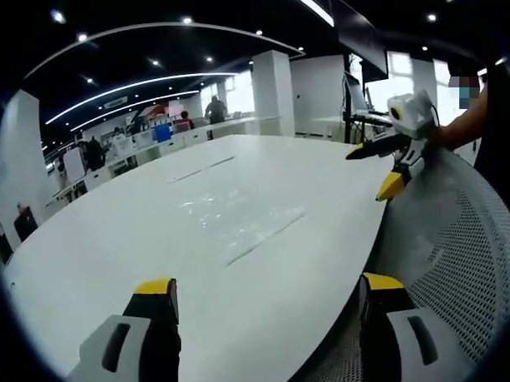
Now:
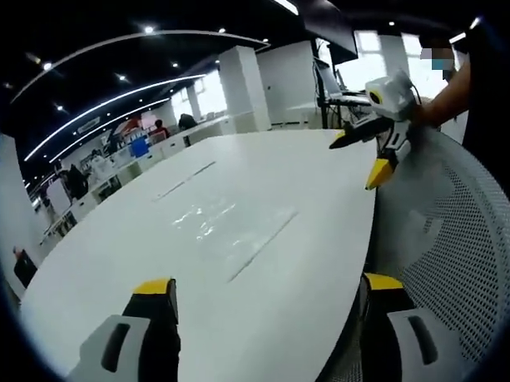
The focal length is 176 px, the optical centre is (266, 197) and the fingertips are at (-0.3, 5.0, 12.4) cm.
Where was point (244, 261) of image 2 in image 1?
[246, 249]
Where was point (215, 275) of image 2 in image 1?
[215, 259]
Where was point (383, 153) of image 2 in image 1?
[397, 167]
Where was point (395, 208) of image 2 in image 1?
[402, 221]
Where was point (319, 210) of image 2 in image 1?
[327, 213]
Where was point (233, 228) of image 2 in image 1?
[240, 218]
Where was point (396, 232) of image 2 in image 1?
[399, 243]
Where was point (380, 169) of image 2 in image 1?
[393, 181]
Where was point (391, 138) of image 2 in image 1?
[406, 154]
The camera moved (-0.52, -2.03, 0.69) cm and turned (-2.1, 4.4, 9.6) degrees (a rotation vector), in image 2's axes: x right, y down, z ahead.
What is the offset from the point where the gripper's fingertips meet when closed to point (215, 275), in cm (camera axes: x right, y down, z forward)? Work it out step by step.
In image 1: (215, 259)
Lens distortion: too large to triangulate
Estimated depth ≈ 23.3 cm
Right of the camera ≈ -7.4 cm
Down from the camera ≈ 11.3 cm
From the fingertips = (right, down, depth) - fingertips = (-7.4, 11.3, 23.3) - (-0.3, 5.0, 12.4) = (-7.1, 6.3, 10.9) cm
Between the fingers? no
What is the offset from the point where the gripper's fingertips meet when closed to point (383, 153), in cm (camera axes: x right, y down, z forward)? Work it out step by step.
In image 1: (397, 167)
Lens distortion: too large to triangulate
Estimated depth ≈ 21.2 cm
Right of the camera ≈ 17.2 cm
Down from the camera ≈ -6.5 cm
From the fingertips = (right, down, depth) - fingertips = (17.2, -6.5, 21.2) - (-0.3, 5.0, 12.4) = (17.5, -11.5, 8.8) cm
Between the fingers? no
